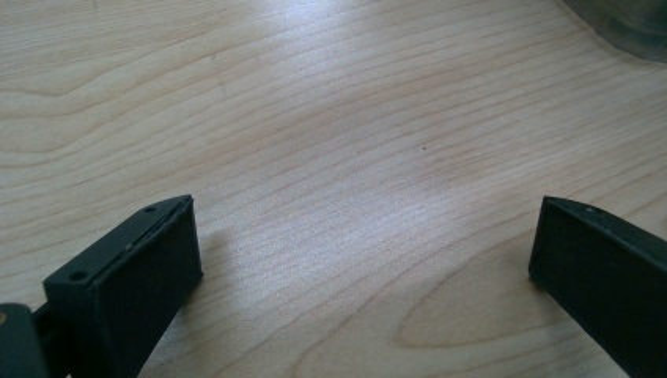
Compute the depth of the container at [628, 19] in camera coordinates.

134 millimetres

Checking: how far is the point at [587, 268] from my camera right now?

70 millimetres

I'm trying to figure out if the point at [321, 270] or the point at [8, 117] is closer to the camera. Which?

the point at [321, 270]

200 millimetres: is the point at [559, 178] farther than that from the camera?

no

